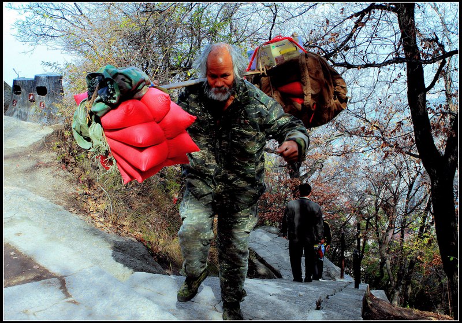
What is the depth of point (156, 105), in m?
2.543
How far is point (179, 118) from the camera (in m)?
2.648
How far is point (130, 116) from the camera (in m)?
2.451
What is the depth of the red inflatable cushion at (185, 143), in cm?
271.7
